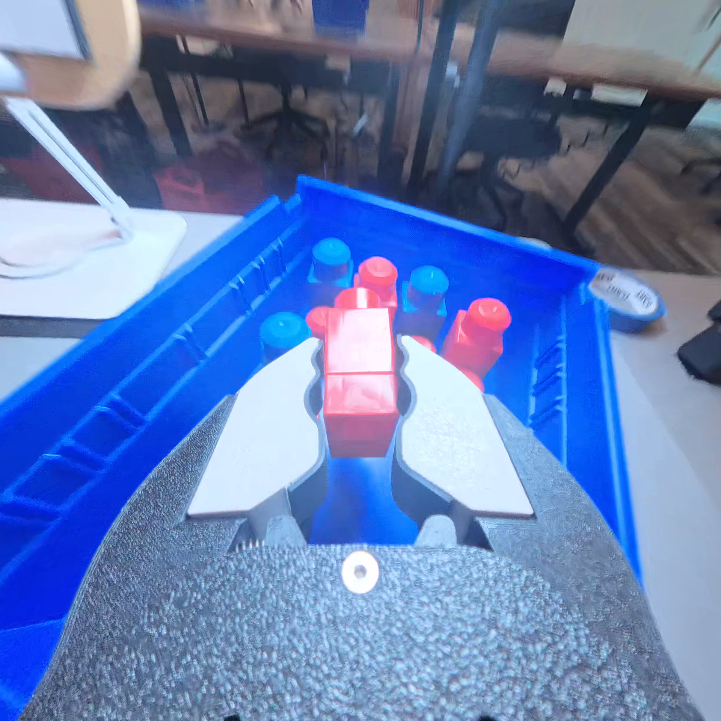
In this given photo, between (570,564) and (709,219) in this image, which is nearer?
(570,564)

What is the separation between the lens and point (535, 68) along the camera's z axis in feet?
3.490

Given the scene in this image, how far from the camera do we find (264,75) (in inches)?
43.71

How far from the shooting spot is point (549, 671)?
0.040m

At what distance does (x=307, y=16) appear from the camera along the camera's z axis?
1.210 metres

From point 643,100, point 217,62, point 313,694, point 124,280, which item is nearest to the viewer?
point 313,694

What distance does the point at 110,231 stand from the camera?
1.038 ft

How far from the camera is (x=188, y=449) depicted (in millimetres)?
76

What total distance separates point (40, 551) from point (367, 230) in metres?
0.251

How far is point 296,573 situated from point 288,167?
2397 mm

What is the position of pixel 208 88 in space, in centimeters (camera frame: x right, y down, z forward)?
(-133.9, -240.8, 267.4)

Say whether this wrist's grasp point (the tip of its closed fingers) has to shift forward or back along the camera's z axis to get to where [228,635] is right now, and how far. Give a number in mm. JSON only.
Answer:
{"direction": "back", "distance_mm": 101}

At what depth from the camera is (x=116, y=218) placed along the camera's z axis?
11.43 inches

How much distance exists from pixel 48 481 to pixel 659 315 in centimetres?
52.8

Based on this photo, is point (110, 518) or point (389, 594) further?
point (110, 518)

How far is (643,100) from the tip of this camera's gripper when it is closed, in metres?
1.888

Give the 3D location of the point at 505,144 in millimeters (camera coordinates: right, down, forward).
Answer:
(723, -1080, 1511)

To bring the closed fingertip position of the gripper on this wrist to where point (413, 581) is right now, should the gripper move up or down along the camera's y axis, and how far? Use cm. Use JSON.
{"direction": "down", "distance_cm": 4.4}

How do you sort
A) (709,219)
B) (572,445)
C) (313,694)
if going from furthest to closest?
(709,219)
(572,445)
(313,694)

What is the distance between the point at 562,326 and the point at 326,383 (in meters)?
0.164

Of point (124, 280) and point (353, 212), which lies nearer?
point (353, 212)

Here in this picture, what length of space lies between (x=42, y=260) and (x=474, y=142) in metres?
1.851

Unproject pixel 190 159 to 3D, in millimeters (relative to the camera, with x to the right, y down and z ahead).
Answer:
(-802, -949, 1428)

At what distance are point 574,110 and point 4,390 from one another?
1.891 metres

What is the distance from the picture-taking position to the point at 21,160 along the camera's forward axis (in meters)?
1.335

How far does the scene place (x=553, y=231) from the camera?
1876 mm

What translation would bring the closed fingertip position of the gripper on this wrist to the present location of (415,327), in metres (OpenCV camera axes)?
(0.041, -0.016, 0.081)
